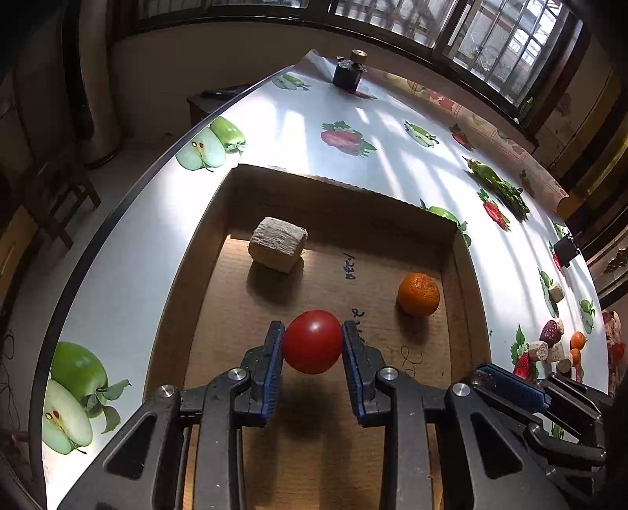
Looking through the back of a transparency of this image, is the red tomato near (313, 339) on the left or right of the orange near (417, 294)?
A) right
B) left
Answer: A
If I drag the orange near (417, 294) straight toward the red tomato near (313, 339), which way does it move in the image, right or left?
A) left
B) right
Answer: A
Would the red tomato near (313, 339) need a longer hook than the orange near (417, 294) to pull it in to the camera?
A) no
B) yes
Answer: A
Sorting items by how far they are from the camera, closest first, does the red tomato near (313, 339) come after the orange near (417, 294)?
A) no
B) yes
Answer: A
